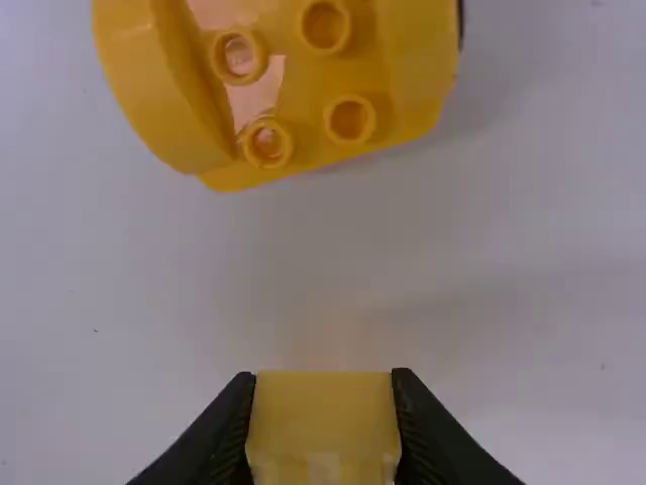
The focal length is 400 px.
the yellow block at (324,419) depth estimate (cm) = 8.3
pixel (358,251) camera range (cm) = 11.0
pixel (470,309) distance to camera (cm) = 11.7
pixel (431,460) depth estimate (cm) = 6.1
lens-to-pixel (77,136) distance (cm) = 9.9
